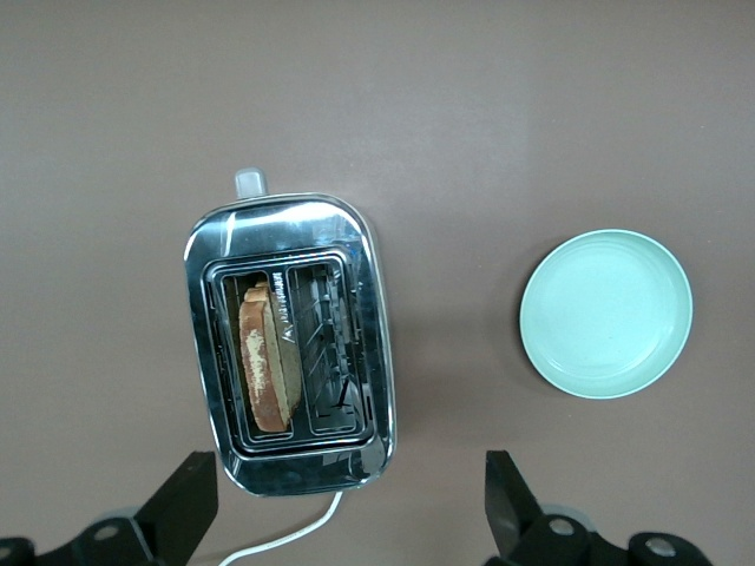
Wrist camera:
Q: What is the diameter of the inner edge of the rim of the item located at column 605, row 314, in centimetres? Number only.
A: 18.6
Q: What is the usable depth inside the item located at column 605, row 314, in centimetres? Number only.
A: 1.5
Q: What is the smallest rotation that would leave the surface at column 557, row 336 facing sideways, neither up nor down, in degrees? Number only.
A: 88
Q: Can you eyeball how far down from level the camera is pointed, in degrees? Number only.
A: 82
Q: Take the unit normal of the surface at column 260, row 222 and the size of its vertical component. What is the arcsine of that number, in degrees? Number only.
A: 84
